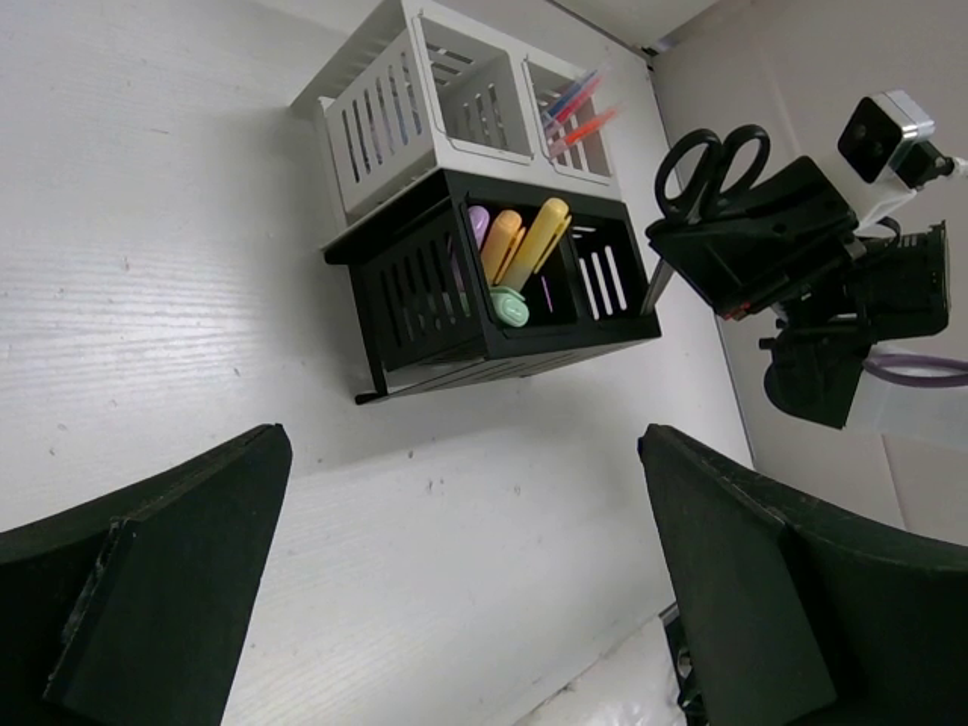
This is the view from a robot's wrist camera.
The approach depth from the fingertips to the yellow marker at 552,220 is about 0.206 metres.
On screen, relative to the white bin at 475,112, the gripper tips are lower.
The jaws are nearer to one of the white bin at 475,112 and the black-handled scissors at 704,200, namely the black-handled scissors.
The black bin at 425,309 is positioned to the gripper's left.
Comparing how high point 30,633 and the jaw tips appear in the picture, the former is lower.
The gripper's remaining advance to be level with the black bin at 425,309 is 0.168 metres.
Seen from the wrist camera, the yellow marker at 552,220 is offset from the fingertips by 0.044 metres to the right.
